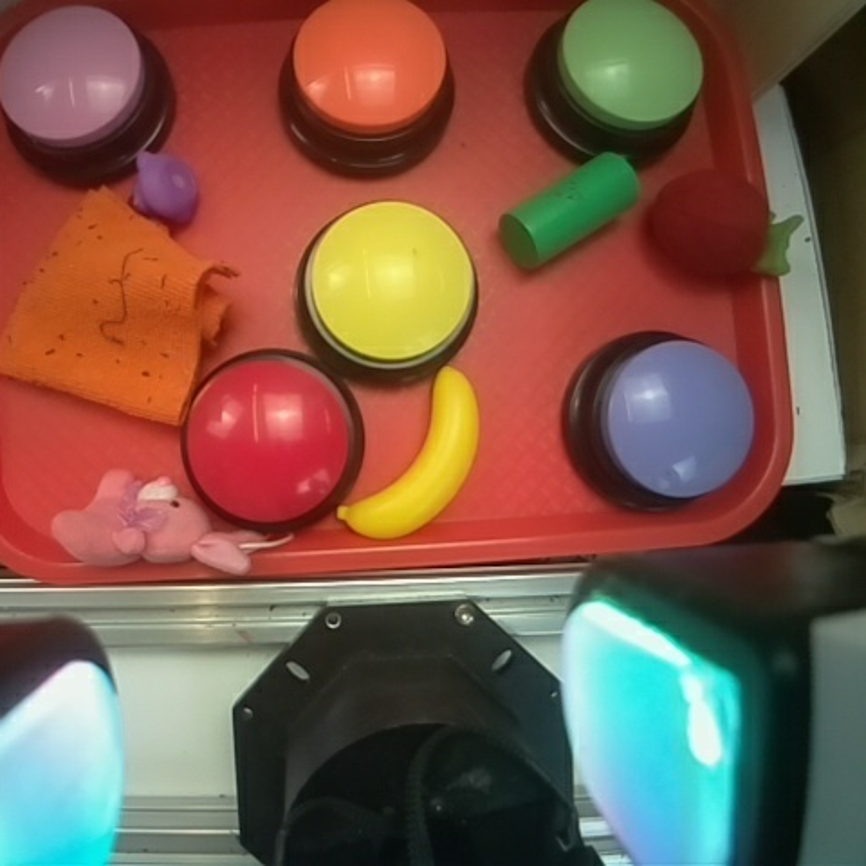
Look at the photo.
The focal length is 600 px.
Q1. I'd like to know the width of the little green cylinder located at (571, 211). Tell me briefly.
A1. I'd estimate 1 inch.

Q2. Does the small purple toy located at (165, 186) stretch wider than 2.5 inches? (yes/no)
A2. no

Q3. In the actual world, the pink plush located at (138, 524) is how far from the orange cloth located at (110, 313)? Tell me briefly.
A3. They're about 4 inches apart.

Q4. Tell me the distance between the small purple toy located at (165, 186) and the banana located at (417, 466). Tell me briefly.
A4. 7 inches

